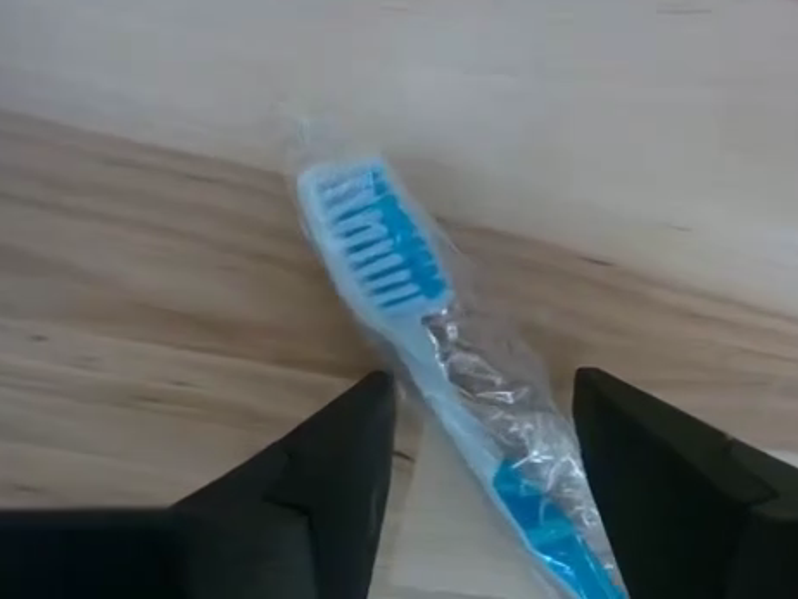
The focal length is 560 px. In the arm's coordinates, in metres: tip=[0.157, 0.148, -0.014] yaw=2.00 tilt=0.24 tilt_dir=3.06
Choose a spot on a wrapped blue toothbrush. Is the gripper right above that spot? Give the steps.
Wrapped blue toothbrush: at (434, 351)
Spot straight below the gripper: (490, 390)
Gap right in the picture ≈ -0.012 m
Gap up in the picture ≈ 0.010 m
Picture right, in the arm's axes = (cos(yaw), sin(yaw)) = (cos(2.00), sin(2.00)) = (-0.416, 0.909)
Picture up, in the arm's axes = (-sin(yaw), cos(yaw)) = (-0.909, -0.416)
Move = gap right × picture right + gap up × picture up = -0.012 × (-0.416, 0.909) + 0.010 × (-0.909, -0.416) = (-0.004, -0.015) m
New position = tip + move = (0.157, 0.148) + (-0.004, -0.015) = (0.153, 0.133) m
Length of the move = √((-0.004)² + (-0.015)²) = 0.016 m
Lined up (within 0.02 m)? 0.016 < 0.02, so yes
